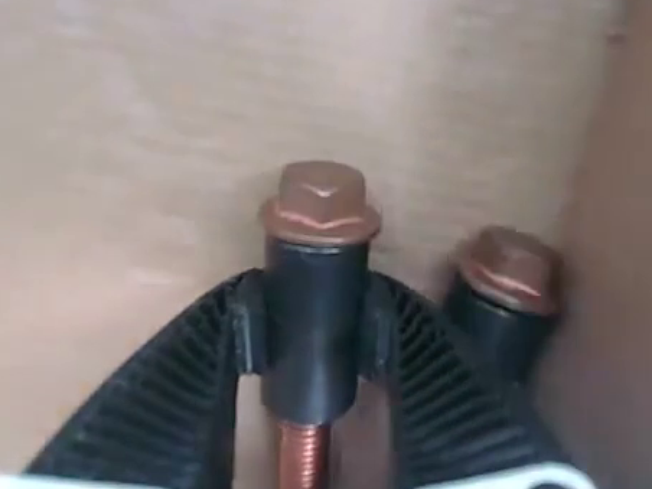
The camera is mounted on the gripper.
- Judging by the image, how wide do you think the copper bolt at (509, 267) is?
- Looks like 2 cm.
